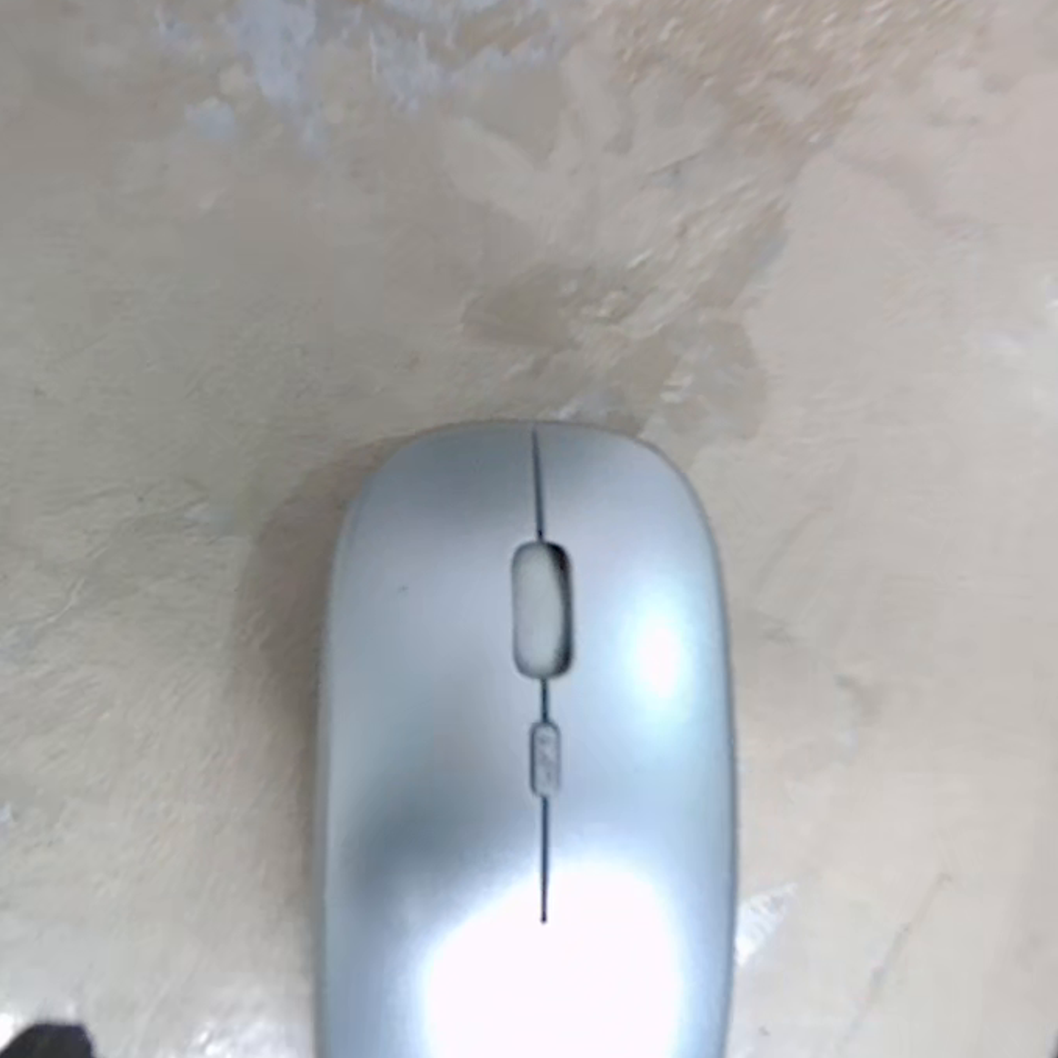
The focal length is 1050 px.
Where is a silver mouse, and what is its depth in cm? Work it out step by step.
Location: (526, 840)
Edges: (314, 843), (735, 843)
Size in pixels = 735 - 314 = 421 px
Actual size ≈ 5.4 cm
Depth = focal length * actual size / size in pixels = 1050 * 5.4 / 421 = 13.5 cm
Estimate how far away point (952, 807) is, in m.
0.17
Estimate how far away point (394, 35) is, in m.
0.15
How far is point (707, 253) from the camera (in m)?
0.16
